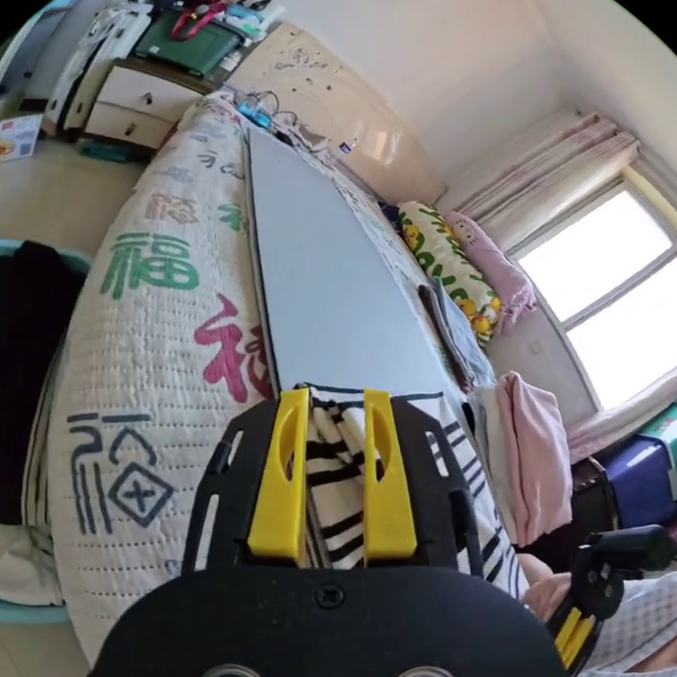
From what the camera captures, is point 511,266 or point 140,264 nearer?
point 140,264

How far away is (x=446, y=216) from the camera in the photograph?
225.2 cm

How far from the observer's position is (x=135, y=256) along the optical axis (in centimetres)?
26.9

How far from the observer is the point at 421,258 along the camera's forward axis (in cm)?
191.8

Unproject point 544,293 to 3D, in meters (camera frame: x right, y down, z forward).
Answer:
(2.023, -0.534, 2.198)

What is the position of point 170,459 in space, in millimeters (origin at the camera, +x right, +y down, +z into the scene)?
(-128, 86, 163)

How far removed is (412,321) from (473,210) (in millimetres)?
2465

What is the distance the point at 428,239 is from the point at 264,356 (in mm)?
1993

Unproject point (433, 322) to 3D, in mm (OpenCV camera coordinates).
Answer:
(380, -73, 1038)

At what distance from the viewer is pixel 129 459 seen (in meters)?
0.144

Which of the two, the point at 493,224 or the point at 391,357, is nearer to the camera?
the point at 391,357

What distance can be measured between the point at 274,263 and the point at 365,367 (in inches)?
8.77

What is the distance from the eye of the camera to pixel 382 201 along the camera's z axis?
8.755 ft

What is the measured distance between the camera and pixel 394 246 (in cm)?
155.1

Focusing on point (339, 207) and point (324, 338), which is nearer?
point (324, 338)

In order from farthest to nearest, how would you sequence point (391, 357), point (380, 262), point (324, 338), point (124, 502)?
1. point (380, 262)
2. point (391, 357)
3. point (324, 338)
4. point (124, 502)

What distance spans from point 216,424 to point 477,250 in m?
2.254

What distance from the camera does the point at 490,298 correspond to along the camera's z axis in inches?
66.73

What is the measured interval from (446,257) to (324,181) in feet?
3.385

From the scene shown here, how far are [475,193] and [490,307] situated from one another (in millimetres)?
1640

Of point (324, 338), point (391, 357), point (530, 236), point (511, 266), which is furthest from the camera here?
point (530, 236)

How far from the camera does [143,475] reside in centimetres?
14.3

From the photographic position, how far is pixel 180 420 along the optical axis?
189 mm
